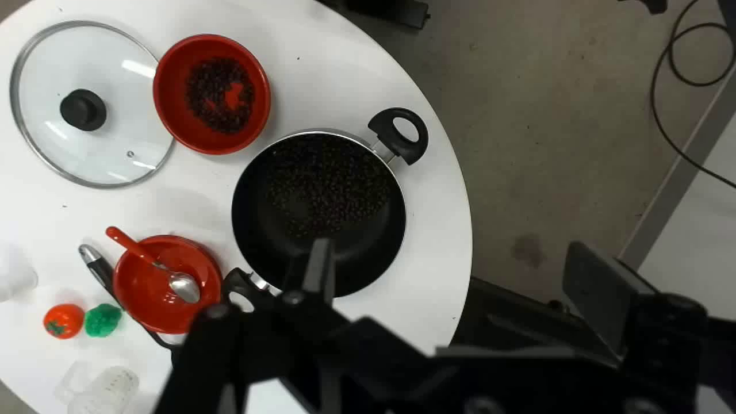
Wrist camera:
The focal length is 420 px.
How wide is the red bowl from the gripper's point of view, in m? Approximately 0.161 m
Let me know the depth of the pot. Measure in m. Approximately 0.670 m
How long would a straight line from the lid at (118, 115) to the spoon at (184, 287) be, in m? Approximately 0.283 m
